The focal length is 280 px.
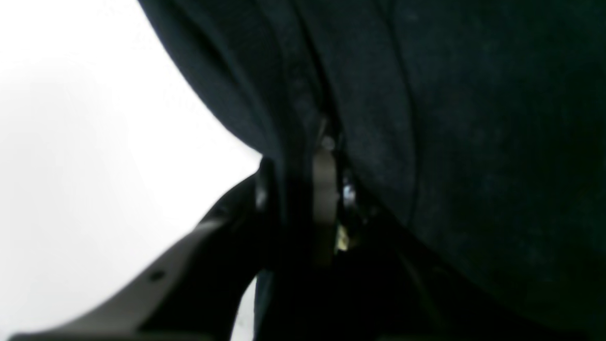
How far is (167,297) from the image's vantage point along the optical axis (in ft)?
0.175

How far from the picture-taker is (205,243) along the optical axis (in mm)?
69

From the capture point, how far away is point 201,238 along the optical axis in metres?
0.070

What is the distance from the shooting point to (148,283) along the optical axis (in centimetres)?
5.7

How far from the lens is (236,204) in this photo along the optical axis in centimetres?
8.6

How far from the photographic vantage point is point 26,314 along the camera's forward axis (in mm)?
257

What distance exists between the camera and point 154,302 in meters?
0.052

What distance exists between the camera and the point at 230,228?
76 mm
